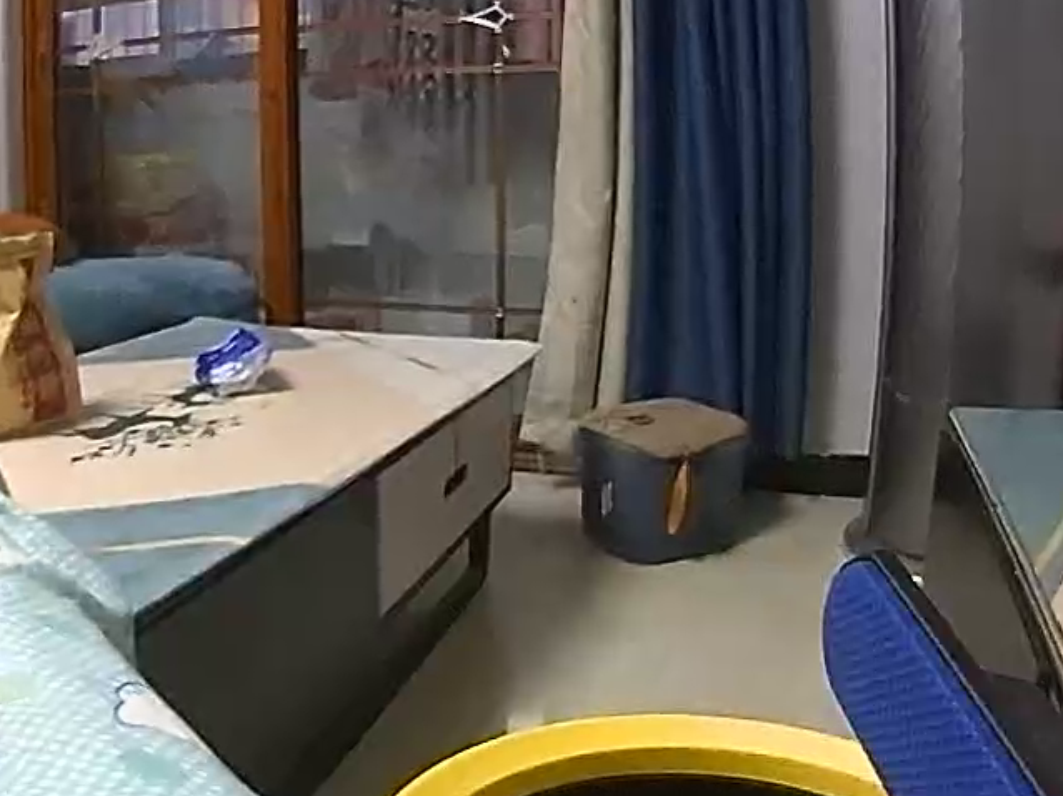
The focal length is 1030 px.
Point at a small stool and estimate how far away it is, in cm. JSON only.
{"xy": [658, 482], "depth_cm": 177.4}
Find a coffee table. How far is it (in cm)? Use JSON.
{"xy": [394, 405], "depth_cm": 136.9}
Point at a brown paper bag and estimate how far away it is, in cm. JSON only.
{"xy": [0, 337], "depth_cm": 116.3}
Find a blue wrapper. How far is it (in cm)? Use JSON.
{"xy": [230, 358], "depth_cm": 140.8}
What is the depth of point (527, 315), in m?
2.551
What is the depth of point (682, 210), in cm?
202.7
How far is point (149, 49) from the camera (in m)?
2.859
